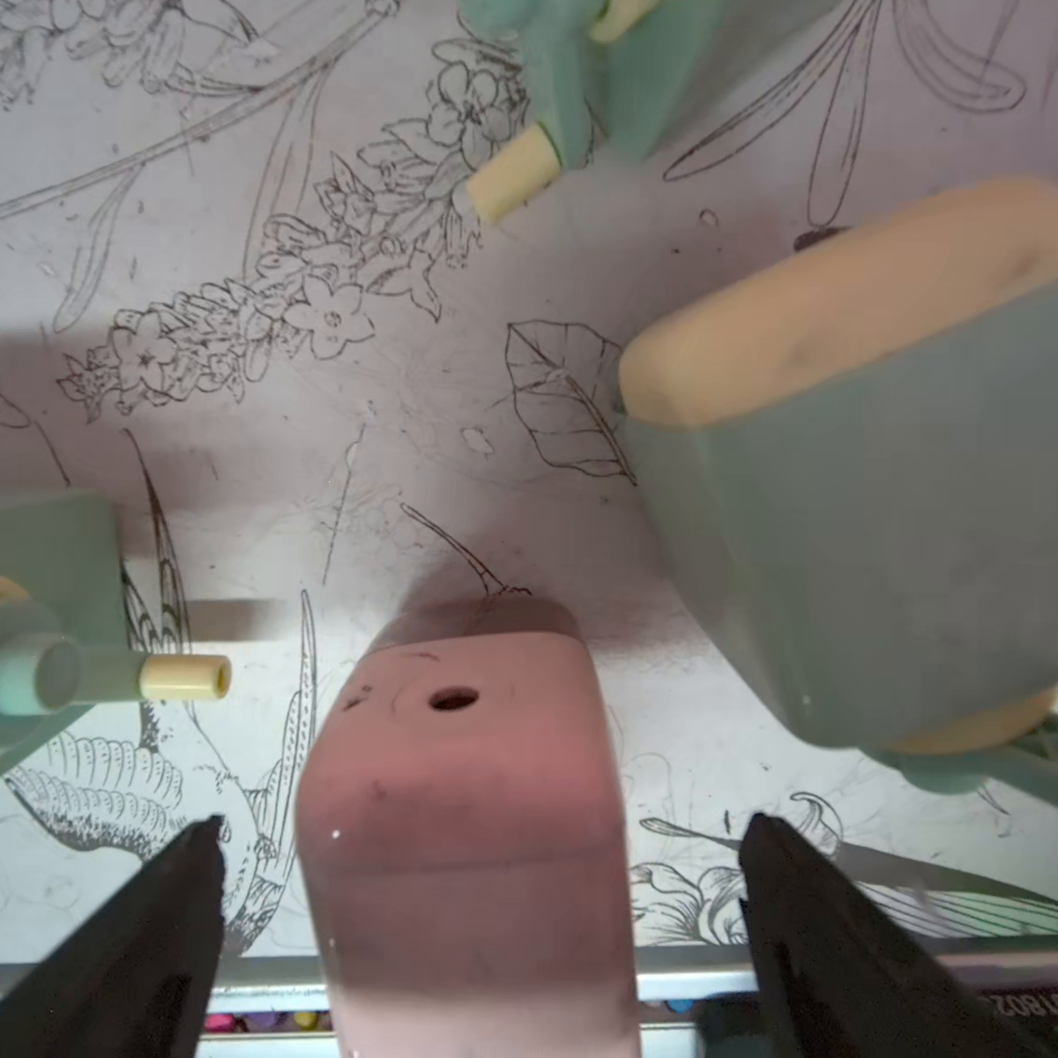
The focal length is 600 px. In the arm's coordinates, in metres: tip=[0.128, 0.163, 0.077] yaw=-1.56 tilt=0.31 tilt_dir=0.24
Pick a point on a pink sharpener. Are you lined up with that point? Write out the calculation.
Pink sharpener: at (458, 795)
Where the gripper would land: (487, 859)
Gap right in the image ~ -0.004 m
Gap up in the image ~ 0.012 m
Image right, in the arm's axes = (cos(yaw), sin(yaw)) = (cos(-1.56), sin(-1.56)) = (0.011, -1.000)
Image up, in the arm's axes = (-sin(yaw), cos(yaw)) = (1.000, 0.011)
Move = gap right * image right + gap up * image up = -0.004 * (0.011, -1.000) + 0.012 * (1.000, 0.011) = (0.012, 0.004) m
New position = tip + move = (0.128, 0.163) + (0.012, 0.004) = (0.140, 0.167) m
Length of the move = sqrt(0.012**2 + 0.004**2) = 0.013 m
Lined up (within 0.02 m)? 0.013 < 0.02, so yes
